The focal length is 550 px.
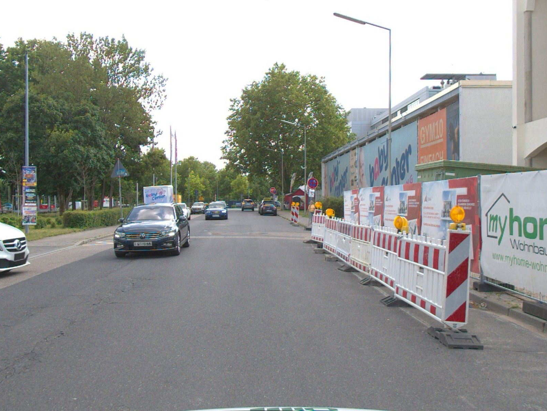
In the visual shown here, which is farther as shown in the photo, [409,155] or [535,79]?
[409,155]

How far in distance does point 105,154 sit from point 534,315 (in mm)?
49301

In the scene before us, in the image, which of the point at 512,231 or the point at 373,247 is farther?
the point at 373,247

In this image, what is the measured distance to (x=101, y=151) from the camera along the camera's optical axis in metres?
51.6

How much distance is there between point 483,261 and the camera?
10059 millimetres

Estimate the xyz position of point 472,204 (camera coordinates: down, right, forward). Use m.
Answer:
(-0.02, 3.78, 10.56)

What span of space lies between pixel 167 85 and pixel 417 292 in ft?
186

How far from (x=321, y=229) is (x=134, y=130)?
48681mm

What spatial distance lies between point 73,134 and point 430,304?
152ft

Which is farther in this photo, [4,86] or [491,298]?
[4,86]

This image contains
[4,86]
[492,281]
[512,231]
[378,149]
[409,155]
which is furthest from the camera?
[4,86]

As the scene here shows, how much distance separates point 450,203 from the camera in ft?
38.0

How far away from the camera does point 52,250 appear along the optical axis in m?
20.0

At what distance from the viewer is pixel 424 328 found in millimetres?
7087

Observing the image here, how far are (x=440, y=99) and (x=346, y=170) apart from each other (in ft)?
99.3

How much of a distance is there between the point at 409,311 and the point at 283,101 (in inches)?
2861

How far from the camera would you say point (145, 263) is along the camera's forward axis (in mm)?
14102

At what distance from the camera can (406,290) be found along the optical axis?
27.8ft

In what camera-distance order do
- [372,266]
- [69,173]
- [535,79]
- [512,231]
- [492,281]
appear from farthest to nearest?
[69,173], [535,79], [372,266], [492,281], [512,231]

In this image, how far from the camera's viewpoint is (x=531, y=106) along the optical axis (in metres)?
22.7

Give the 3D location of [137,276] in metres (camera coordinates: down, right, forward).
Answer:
(1.42, -2.85, 11.55)

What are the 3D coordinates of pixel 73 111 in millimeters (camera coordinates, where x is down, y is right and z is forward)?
(-8551, -19190, 52679)

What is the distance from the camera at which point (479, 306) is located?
30.6 feet
